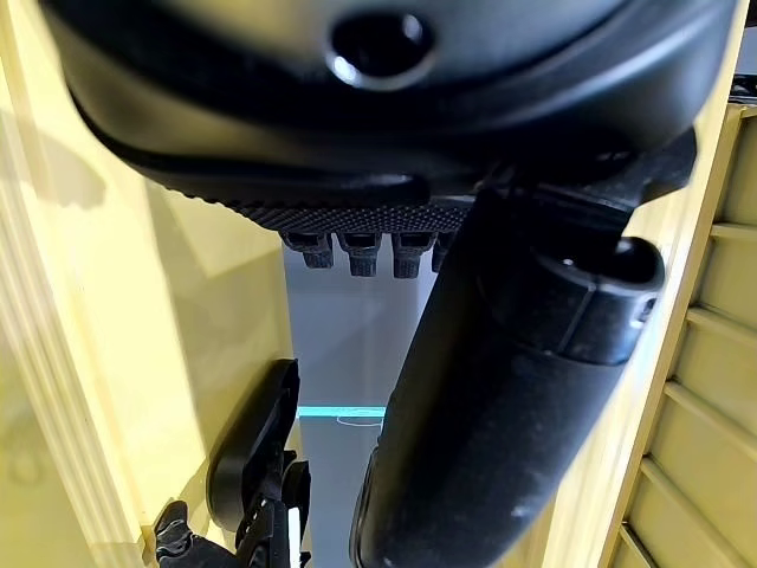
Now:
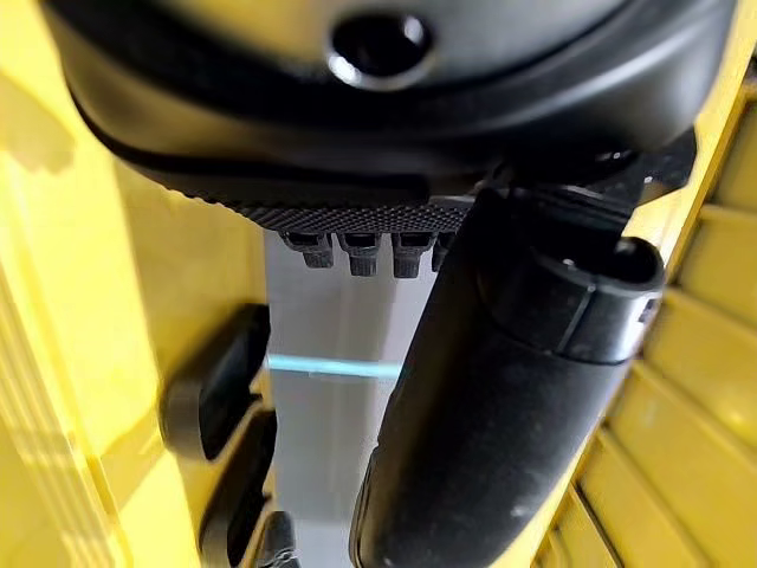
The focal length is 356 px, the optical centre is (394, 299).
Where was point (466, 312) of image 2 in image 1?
on the gripper
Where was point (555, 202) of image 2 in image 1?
on the gripper
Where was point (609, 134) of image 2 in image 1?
on the gripper
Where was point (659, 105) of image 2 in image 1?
on the gripper
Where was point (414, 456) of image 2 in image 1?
on the gripper
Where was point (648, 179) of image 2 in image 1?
on the gripper
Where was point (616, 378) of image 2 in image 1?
on the gripper
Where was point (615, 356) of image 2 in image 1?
on the gripper
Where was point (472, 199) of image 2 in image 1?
on the gripper
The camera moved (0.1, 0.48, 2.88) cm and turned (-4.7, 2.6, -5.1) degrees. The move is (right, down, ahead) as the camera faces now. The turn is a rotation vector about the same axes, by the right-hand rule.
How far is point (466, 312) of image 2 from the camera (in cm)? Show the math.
Match in image 1: it moves with the camera, so can't triangulate
Depth ~ 6.1 cm
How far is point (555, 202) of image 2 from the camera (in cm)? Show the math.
Match in image 1: it moves with the camera, so can't triangulate
Depth ~ 5.5 cm
